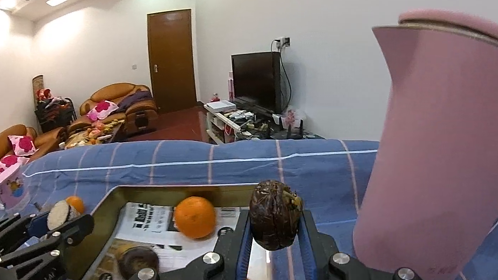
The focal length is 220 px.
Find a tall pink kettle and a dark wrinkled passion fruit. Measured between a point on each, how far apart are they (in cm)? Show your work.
Tall pink kettle: at (451, 129), depth ≈ 8.9 cm
Dark wrinkled passion fruit: at (275, 206), depth ≈ 10.8 cm
Gap across the image ≈ 10.4 cm
Depth gap = 10.8 − 8.9 = 1.9 cm
Distance = √(gap across the image² + depth gap²) = √(10.4² + 1.9²) = 10.6 cm
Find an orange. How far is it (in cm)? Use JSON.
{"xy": [195, 213], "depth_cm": 20.8}
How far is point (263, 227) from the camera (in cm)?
10.6
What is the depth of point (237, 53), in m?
2.237
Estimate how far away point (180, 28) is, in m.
3.488
